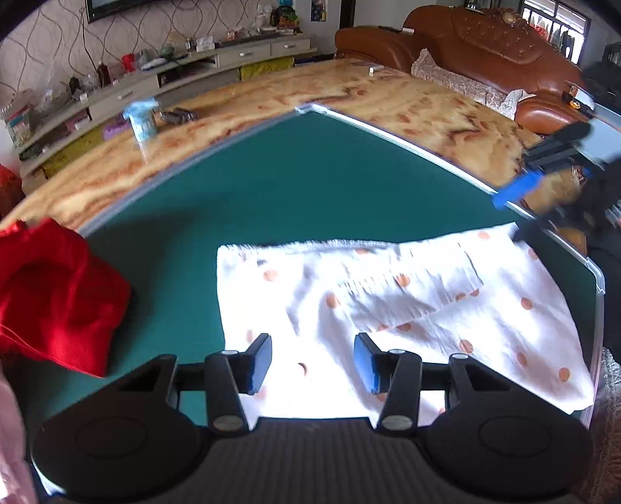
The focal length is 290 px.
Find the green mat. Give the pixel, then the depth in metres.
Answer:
(291,182), 0.333 metres

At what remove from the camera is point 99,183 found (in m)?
0.359

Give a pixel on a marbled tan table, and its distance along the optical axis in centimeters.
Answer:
[388,93], 60.9 centimeters

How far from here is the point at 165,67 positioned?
1.264 metres

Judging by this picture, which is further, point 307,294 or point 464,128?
point 464,128

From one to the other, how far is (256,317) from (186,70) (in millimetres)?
1987

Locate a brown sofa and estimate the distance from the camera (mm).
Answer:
(485, 50), 1204 mm

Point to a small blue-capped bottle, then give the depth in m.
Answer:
(142,120), 0.407 m

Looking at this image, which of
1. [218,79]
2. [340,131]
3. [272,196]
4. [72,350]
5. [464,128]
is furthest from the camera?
[218,79]

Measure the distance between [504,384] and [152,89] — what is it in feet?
6.457

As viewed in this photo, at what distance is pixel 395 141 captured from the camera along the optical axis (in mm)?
414

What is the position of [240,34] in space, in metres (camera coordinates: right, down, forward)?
(-0.541, -1.687, 1.513)

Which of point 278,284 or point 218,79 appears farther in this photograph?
point 218,79

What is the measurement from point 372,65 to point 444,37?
1.177 meters

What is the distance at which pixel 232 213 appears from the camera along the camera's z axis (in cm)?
29.7

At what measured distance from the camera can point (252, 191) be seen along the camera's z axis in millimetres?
320

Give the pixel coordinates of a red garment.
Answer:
(54, 295)

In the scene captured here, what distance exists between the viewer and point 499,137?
1.752 ft

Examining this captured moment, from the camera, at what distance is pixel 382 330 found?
206 mm

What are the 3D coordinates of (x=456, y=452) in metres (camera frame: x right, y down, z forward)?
(0.030, 0.040, 0.048)

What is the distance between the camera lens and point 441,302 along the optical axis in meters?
0.222

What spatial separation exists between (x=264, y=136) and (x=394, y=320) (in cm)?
33.8
